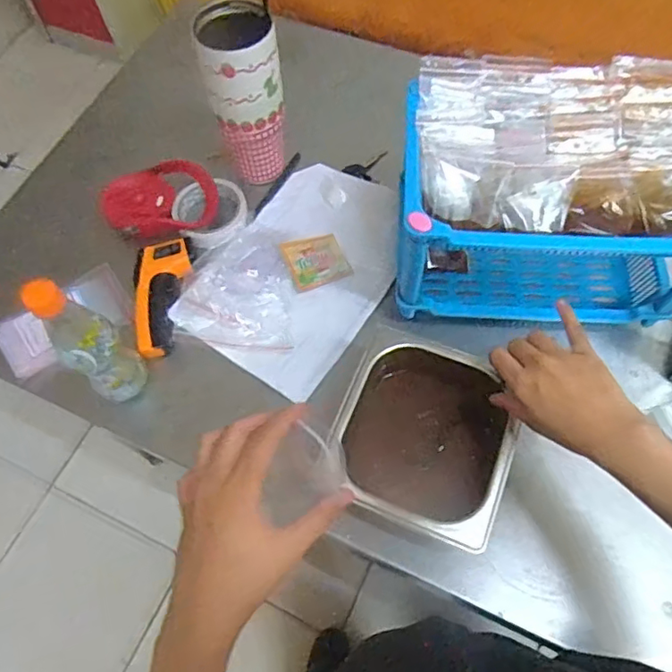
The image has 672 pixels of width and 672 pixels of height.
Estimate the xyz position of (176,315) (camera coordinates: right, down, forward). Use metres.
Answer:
(-0.193, -0.024, 0.691)

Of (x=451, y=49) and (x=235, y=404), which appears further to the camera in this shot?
(x=451, y=49)

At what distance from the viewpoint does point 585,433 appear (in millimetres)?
437

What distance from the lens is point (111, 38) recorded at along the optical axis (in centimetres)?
202.4

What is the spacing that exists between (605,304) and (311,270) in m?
0.347

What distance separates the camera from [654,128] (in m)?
0.584

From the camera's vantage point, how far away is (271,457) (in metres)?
0.376

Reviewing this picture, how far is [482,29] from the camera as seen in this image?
1947mm

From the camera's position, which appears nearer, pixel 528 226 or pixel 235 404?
pixel 528 226

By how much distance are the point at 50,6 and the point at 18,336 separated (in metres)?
1.782

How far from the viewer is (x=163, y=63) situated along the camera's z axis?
2.844 ft

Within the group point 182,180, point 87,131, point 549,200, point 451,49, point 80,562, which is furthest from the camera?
point 451,49

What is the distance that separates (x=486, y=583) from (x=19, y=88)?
2.231 meters

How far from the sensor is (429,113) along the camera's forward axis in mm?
582

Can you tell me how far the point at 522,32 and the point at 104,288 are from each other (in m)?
1.775

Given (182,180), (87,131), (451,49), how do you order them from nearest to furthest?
(182,180) → (87,131) → (451,49)

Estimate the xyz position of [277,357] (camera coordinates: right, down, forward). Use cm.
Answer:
(-6.9, 2.6, 67.9)

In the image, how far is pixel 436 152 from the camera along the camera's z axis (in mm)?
568

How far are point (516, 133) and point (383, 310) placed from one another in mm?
243

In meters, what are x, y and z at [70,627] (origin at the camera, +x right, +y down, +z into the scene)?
(-0.672, 0.737, 1.445)

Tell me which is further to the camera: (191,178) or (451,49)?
(451,49)

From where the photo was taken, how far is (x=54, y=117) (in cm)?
210.2

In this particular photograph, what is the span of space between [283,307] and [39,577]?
1198 mm
